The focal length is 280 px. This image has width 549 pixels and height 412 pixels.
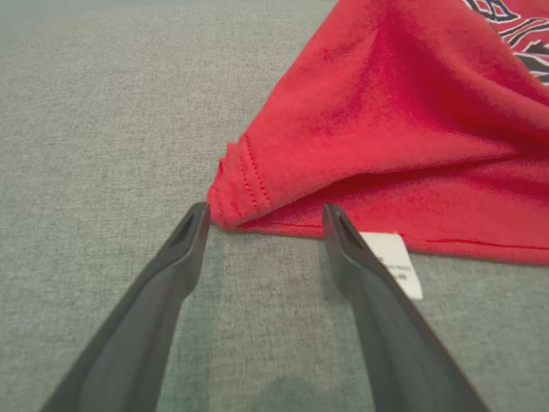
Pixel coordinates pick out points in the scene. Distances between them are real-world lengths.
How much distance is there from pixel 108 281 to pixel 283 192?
8.1cm

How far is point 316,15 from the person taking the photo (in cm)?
24.9

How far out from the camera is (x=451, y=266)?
0.124 m

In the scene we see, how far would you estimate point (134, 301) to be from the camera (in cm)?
6.4

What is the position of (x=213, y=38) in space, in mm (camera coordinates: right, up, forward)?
(-49, 135, 216)

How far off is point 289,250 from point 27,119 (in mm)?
179

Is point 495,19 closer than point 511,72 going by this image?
No

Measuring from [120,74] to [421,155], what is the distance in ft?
0.639

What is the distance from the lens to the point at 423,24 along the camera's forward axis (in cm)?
11.5

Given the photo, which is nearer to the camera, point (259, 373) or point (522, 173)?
point (259, 373)

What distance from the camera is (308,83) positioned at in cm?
11.5

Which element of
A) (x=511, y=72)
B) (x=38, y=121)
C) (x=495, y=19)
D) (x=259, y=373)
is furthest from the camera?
(x=495, y=19)

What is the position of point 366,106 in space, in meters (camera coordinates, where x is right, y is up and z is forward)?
(0.040, 0.044, 0.123)

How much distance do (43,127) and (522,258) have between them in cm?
25.7

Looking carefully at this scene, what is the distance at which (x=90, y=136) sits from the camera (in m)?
0.152

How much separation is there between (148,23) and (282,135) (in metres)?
0.214

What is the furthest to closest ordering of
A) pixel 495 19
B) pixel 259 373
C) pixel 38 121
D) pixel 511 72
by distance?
1. pixel 495 19
2. pixel 38 121
3. pixel 511 72
4. pixel 259 373

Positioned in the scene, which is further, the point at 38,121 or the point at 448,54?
the point at 38,121

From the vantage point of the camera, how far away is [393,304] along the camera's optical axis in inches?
2.74

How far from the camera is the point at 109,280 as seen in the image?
112 millimetres

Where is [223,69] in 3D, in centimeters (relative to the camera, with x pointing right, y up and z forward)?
(-3.5, 9.5, 18.9)

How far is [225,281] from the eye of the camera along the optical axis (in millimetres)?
115

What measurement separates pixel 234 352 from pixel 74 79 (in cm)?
20.3
